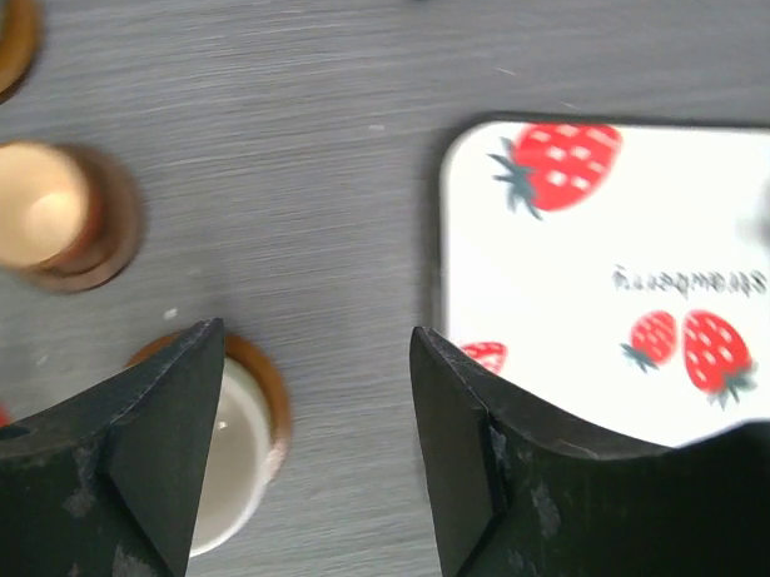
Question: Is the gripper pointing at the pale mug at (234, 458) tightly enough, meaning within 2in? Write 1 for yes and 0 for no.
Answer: 0

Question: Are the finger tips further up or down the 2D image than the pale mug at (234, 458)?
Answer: up

